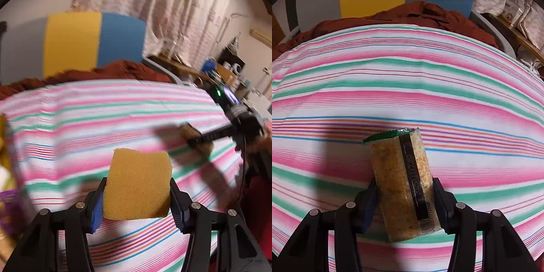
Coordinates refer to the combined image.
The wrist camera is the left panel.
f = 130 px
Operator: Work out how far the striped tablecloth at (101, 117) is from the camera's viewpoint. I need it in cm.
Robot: Approximately 28.1cm
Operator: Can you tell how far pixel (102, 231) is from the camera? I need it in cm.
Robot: Approximately 12.7cm
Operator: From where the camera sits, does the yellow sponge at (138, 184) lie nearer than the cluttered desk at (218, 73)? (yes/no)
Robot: Yes
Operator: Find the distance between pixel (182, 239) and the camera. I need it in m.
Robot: Approximately 0.138m
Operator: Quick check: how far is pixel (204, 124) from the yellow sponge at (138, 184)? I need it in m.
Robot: Approximately 0.386m
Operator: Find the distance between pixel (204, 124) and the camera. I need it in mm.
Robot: Approximately 396mm
